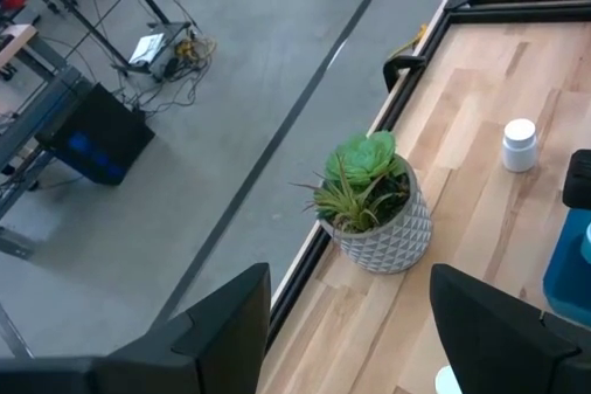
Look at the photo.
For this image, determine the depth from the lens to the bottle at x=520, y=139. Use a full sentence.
The z-distance from the camera to the bottle at x=520, y=139 is 48.4 cm.
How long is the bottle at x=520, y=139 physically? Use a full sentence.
The estimated length of the bottle at x=520, y=139 is 7.3 cm.
